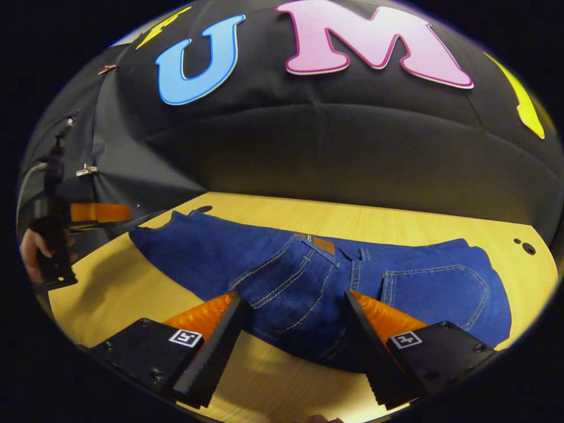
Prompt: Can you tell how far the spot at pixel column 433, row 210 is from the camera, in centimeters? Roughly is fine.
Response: 35cm

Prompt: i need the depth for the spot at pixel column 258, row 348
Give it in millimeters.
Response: 135mm

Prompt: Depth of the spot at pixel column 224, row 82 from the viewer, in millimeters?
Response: 360mm

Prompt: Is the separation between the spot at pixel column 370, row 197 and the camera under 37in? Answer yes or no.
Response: yes

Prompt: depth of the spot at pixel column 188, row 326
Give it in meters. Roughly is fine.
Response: 0.08m

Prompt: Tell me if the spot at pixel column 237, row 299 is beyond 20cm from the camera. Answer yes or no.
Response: no

